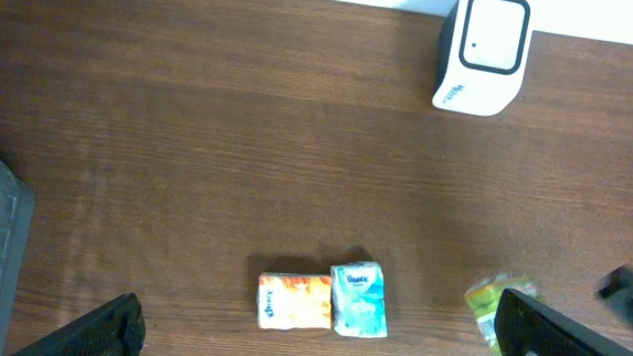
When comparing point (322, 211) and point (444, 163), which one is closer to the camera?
point (322, 211)

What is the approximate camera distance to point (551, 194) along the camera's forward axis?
444mm

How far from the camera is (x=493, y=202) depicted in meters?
0.435

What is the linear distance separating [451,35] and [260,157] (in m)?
0.264

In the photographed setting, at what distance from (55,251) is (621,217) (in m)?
0.670

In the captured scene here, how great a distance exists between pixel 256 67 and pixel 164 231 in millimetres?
225

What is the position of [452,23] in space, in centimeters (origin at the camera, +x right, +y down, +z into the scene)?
(16.0, -18.1, 41.9)

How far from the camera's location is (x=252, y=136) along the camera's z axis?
43.1 cm

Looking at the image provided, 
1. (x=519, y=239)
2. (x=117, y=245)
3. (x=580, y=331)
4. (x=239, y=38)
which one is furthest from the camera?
(x=239, y=38)

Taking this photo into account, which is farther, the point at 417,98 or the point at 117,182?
the point at 417,98

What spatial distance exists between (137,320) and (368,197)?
346 mm

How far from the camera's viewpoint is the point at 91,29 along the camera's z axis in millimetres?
449

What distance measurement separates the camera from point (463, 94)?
426 mm

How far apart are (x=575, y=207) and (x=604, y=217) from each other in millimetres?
41

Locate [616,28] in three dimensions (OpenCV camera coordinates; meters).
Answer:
(0.415, -0.207, 0.486)

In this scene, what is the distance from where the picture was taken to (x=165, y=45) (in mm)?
451

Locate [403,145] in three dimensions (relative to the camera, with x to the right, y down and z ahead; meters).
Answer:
(0.108, -0.040, 0.444)

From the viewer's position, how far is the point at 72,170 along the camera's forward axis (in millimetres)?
405

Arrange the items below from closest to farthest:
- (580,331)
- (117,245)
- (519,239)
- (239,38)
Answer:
(580,331), (117,245), (519,239), (239,38)

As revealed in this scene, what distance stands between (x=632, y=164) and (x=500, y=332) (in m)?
0.533

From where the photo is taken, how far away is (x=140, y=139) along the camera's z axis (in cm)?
42.0

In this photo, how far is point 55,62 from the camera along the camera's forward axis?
1.426 ft

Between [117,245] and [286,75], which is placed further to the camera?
[286,75]
